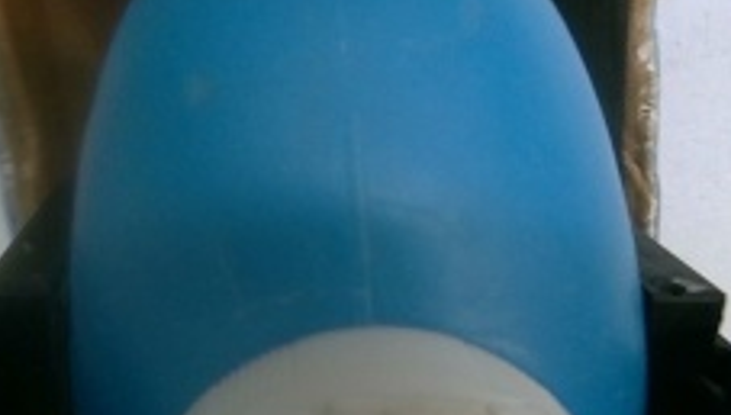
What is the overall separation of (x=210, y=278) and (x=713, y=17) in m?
0.26

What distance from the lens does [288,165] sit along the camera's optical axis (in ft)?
0.22

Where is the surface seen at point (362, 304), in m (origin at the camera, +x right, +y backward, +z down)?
(-0.001, -0.064, 0.009)

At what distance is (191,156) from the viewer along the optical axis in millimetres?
67

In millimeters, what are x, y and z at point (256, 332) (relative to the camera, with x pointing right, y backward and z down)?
(-10, -64, 12)

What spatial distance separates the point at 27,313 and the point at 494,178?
0.05 m

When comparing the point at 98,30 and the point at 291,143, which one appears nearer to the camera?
the point at 291,143

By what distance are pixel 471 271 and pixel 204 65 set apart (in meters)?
0.03

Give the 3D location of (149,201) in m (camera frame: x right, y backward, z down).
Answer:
(-0.021, -0.067, -0.001)

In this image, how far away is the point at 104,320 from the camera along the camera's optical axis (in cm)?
6.7

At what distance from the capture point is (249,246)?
65 mm

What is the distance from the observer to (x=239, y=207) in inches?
2.58

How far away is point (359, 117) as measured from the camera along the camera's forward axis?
0.224 ft

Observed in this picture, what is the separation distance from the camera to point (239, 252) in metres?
0.07

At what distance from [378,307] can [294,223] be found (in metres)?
0.01

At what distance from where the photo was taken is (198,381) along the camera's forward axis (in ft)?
0.21

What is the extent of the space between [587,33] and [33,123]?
0.282 ft

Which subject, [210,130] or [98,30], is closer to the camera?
[210,130]

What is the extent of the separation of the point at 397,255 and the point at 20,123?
0.07m

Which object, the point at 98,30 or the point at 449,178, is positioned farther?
the point at 98,30

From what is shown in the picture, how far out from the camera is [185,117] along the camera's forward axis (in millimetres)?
69
